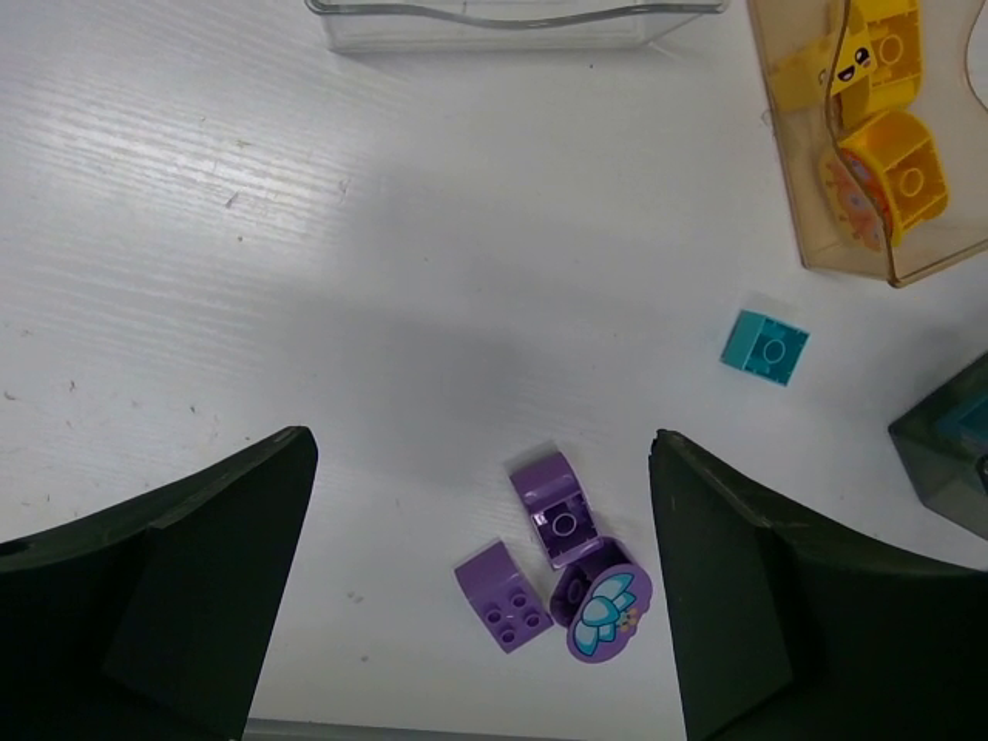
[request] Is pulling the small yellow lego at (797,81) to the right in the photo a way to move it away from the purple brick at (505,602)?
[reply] Yes.
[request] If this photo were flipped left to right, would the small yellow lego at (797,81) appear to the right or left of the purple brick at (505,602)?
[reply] Left.
